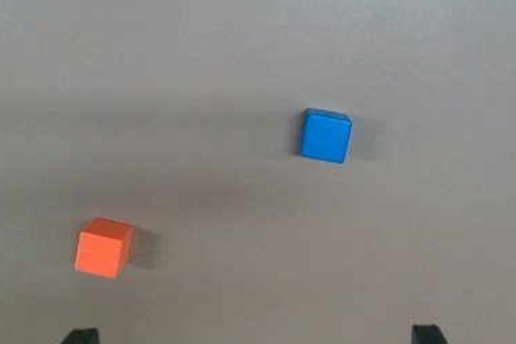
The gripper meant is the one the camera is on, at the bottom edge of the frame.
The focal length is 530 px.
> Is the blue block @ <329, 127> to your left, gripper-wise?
Nope
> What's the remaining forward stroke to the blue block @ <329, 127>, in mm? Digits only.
428
